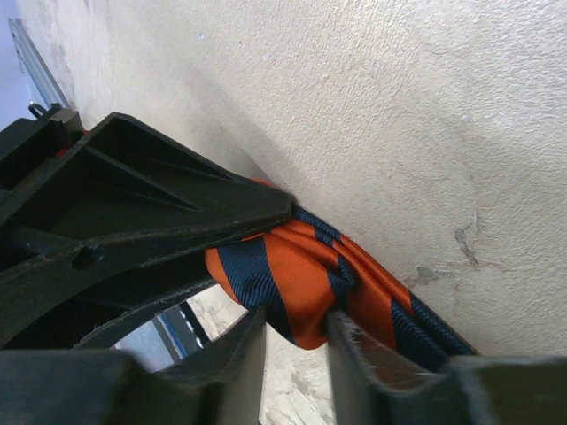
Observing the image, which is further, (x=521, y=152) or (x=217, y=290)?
(x=217, y=290)

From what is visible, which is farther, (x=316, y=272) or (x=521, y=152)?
(x=316, y=272)

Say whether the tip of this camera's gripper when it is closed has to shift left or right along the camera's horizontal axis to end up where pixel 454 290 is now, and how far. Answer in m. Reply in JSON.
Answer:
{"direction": "right", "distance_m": 0.048}

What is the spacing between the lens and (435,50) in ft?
0.32

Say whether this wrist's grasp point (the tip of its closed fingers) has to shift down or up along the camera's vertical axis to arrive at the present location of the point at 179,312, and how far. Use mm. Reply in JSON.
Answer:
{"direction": "down", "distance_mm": 59}

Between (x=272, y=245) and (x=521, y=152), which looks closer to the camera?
(x=521, y=152)

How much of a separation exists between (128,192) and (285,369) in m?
0.14

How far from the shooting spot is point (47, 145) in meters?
0.15

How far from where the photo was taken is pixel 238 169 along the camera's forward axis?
0.20 m

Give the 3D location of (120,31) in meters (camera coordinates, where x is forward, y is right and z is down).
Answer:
(0.273, -0.113, -0.126)

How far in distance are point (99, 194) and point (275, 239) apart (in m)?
0.07

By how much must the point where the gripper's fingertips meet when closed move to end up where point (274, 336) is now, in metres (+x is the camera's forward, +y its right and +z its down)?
(0.082, -0.010, 0.036)

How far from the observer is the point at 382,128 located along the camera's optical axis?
11.8cm

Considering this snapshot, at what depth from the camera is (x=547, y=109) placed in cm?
8.0

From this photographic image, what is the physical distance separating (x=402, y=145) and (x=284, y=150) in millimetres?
60

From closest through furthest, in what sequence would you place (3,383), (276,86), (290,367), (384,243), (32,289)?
1. (3,383)
2. (32,289)
3. (384,243)
4. (276,86)
5. (290,367)

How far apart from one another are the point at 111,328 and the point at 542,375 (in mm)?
150

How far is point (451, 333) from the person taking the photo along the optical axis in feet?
0.39

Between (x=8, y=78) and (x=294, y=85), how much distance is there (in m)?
0.74

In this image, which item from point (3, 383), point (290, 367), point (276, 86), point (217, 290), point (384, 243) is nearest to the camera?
point (3, 383)

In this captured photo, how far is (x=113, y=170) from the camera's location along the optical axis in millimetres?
142

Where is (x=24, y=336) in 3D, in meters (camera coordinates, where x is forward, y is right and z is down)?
(0.134, -0.089, 0.043)

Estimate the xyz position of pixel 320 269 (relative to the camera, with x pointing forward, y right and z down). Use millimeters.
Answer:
(140, 14, 21)

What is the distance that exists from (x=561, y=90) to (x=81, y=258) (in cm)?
13.3

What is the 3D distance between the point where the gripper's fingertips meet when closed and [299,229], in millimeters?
32

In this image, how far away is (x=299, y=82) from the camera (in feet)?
0.47

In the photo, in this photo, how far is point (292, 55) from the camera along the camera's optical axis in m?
0.14
